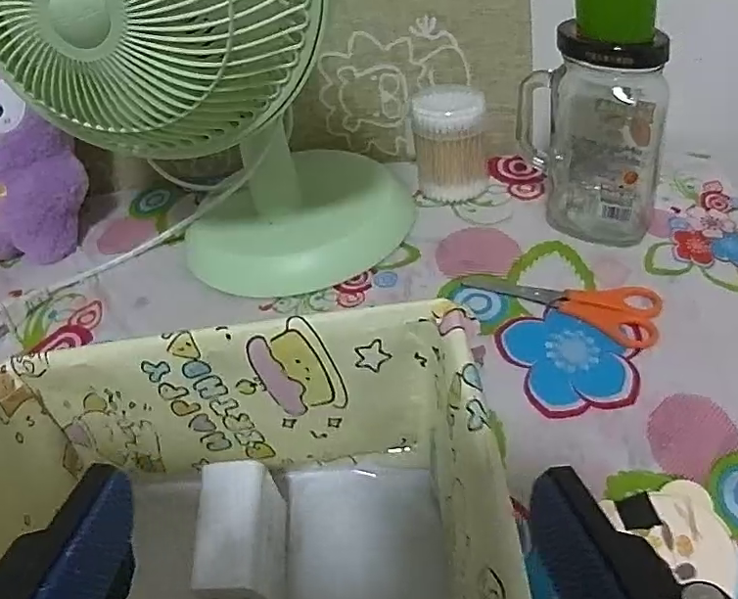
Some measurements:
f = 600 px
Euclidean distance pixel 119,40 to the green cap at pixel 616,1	26.8 centimetres
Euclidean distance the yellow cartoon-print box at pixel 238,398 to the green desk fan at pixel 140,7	17.8 centimetres
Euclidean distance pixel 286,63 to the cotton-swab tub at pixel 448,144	17.9 centimetres
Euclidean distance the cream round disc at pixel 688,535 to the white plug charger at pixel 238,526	19.2 centimetres
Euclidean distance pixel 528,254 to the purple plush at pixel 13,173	40.7 centimetres
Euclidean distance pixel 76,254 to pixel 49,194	6.0 centimetres
